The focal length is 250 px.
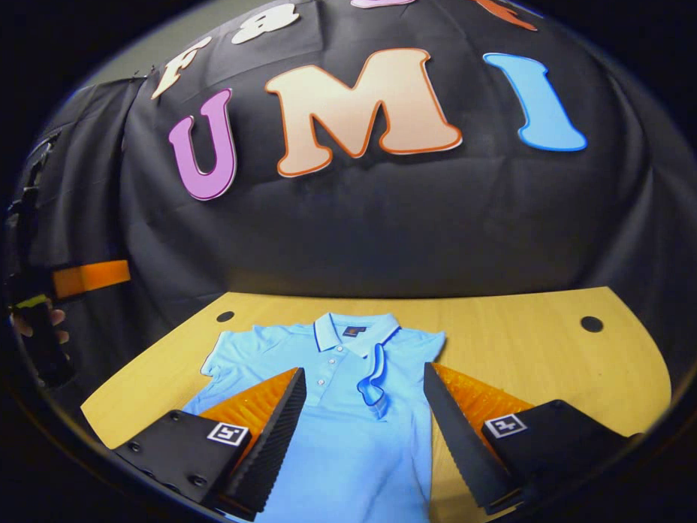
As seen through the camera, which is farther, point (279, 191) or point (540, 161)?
point (279, 191)

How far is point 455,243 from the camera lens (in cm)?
43.4

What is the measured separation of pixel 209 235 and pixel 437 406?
0.655 metres

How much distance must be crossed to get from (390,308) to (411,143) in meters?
0.384

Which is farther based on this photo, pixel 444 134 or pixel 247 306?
pixel 247 306

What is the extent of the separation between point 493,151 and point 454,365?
42.3cm

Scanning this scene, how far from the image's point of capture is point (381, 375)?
1.030 ft

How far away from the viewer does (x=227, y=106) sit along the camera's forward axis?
383mm

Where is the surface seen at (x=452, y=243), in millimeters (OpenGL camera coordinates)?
(202, 40, -437)

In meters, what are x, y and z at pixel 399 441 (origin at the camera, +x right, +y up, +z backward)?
(0.056, -0.243, -0.203)

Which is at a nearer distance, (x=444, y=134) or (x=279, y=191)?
(x=444, y=134)

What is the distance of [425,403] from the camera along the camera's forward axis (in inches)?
9.76

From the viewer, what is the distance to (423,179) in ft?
1.299

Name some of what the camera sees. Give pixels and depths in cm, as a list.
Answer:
- yellow wooden worktop (544, 343): 28.1 cm
- light blue polo shirt (347, 433): 23.0 cm

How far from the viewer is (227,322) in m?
0.556

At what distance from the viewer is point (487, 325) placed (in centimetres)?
37.5

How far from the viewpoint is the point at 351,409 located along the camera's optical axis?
0.269 metres

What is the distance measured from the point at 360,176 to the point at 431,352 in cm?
36.9
